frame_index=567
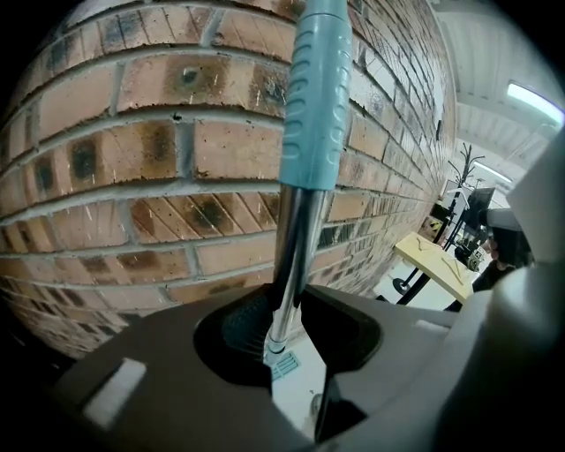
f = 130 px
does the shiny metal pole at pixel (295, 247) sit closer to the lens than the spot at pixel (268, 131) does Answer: Yes
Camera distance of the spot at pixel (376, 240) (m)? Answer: Approx. 0.409 m
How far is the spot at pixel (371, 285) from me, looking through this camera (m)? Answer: Approx. 0.987 m
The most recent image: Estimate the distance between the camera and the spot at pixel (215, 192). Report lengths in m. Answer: Approx. 0.115 m
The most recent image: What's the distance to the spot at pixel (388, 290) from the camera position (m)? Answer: Approx. 1.214 m
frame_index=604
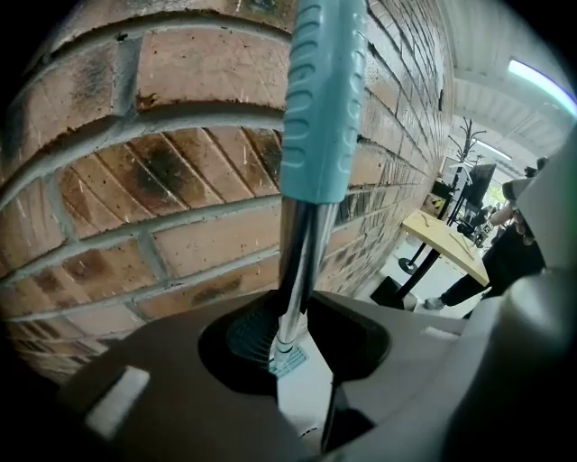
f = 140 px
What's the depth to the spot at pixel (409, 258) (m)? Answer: Approx. 1.467 m
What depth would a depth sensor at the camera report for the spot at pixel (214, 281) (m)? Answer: Approx. 0.119 m
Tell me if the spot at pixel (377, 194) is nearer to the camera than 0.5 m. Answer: Yes
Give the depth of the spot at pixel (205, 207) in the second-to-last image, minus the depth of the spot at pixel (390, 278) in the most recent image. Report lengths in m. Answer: -1.045 m
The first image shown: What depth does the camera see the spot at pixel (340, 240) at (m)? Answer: Approx. 0.270 m
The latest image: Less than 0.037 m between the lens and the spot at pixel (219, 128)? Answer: No
